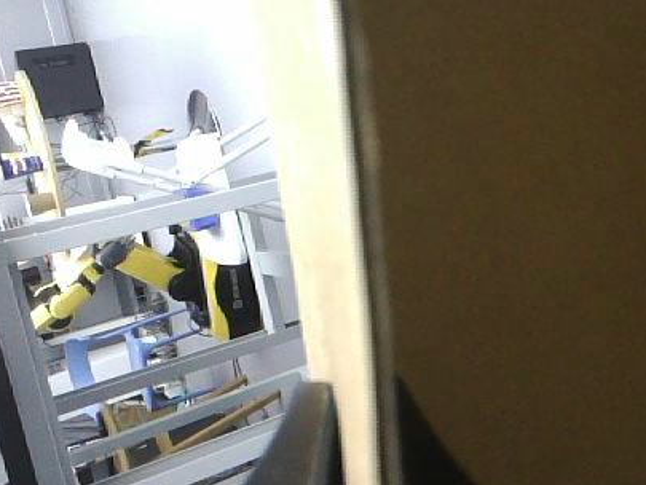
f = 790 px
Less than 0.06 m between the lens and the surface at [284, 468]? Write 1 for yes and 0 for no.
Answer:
0
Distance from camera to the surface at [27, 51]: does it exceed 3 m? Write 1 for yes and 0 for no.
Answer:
1
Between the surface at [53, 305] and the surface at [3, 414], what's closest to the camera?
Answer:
The surface at [3, 414].
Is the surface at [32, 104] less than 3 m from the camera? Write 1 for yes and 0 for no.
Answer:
0
